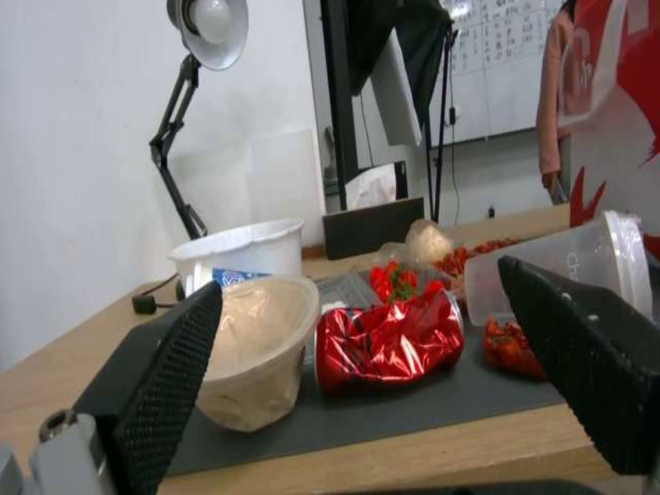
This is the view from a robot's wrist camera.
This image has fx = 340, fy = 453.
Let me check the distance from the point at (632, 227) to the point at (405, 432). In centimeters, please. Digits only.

22.4

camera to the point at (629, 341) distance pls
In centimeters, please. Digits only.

7.2

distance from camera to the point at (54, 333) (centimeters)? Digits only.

87.4

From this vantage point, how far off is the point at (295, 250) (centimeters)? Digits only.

53.5

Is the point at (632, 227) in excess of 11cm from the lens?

yes

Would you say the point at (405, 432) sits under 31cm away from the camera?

yes

